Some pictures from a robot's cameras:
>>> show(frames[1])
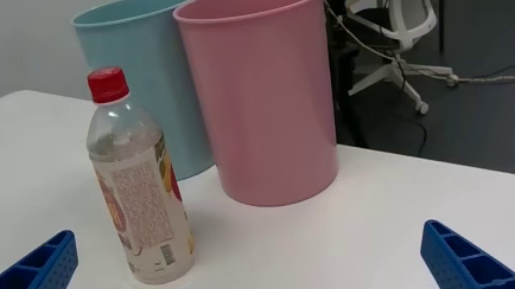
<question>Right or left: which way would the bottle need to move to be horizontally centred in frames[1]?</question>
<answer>right</answer>
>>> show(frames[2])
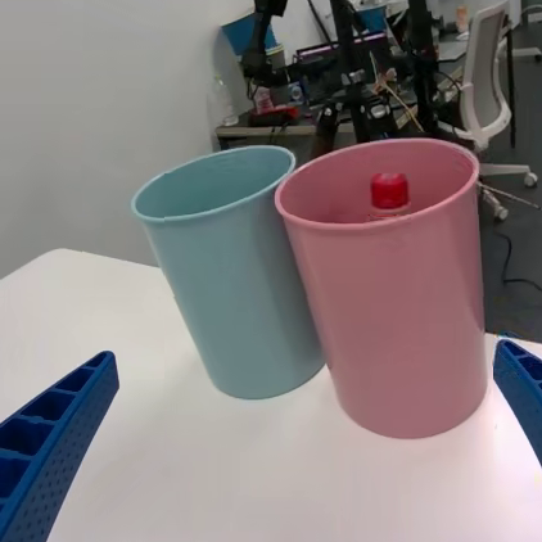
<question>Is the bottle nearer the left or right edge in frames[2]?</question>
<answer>right</answer>
